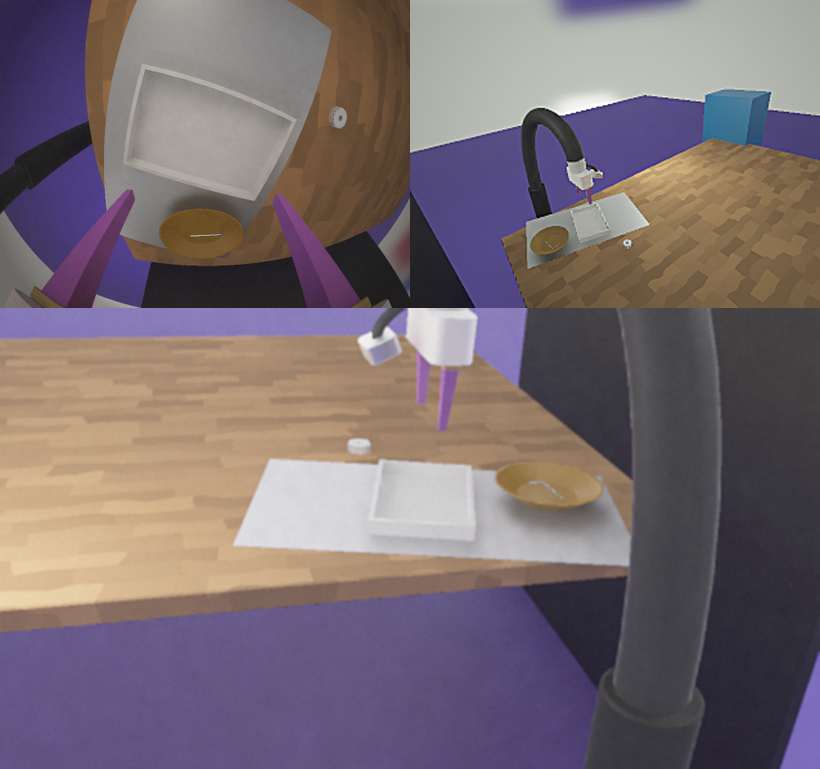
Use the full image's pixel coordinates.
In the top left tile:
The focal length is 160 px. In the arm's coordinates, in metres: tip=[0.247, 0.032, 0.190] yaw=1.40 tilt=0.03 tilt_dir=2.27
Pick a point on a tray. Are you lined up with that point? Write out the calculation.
Tray: at (203, 133)
Where the gripper would land: (203, 138)
Error right in the image ≈ 0.000 m
Error up in the image ≈ 0.006 m
Image right, in the arm's axes = (cos(yaw), sin(yaw)) = (cos(1.40), sin(1.40)) = (0.170, 0.985)
Image up, in the arm's axes = (-sin(yaw), cos(yaw)) = (-0.985, 0.170)
Move = error right · image right + error up · image up = 0.000 · (0.170, 0.985) + 0.006 · (-0.985, 0.170) = (-0.006, 0.001) m
Target = tip + move = (0.247, 0.032) + (-0.006, 0.001) = (0.241, 0.033) m
Length of the move = √((-0.006)² + 0.001²) = 0.006 m
Lined up (within 0.02 m)? 0.006 < 0.02, so yes
